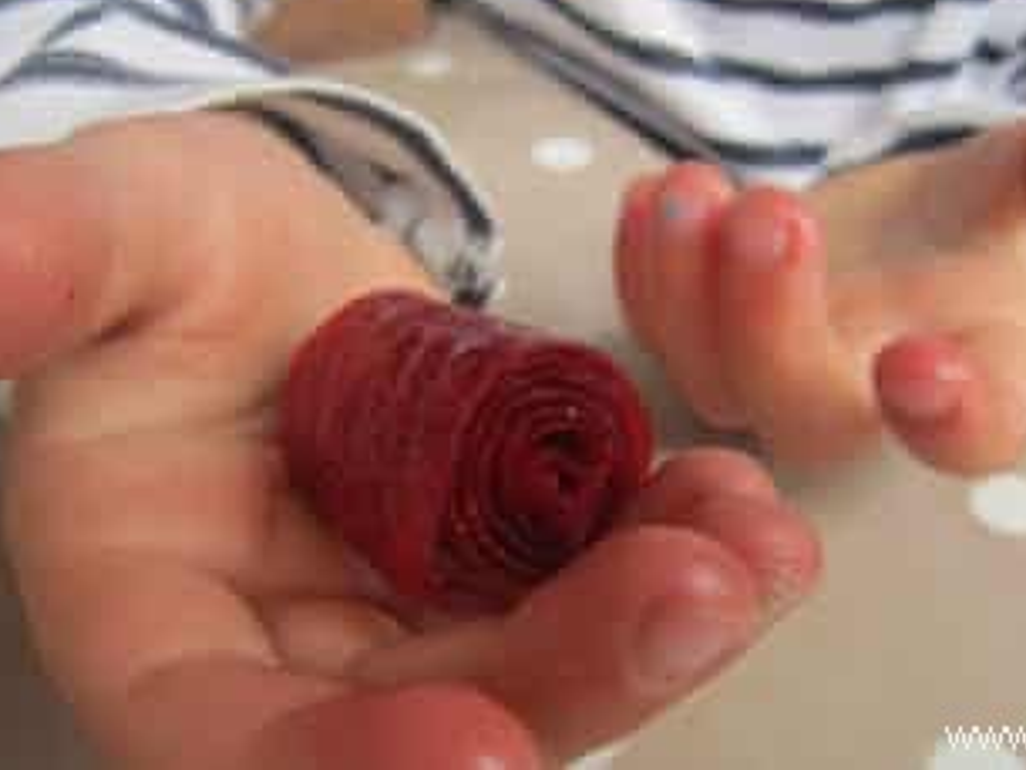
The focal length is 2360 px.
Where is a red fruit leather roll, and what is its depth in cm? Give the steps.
Pixel: (459, 445)
Endpoints: (280, 395), (630, 495)
Span in pixels = sqrt((630 - 280)^2 + (495 - 395)^2) = 364 px
Actual span ≈ 3.3 cm
Depth = focal length * actual span / span in pixels = 2360 * 3.3 / 364 = 21.4 cm
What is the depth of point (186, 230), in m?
0.230
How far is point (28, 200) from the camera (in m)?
0.200
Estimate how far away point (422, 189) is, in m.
0.283
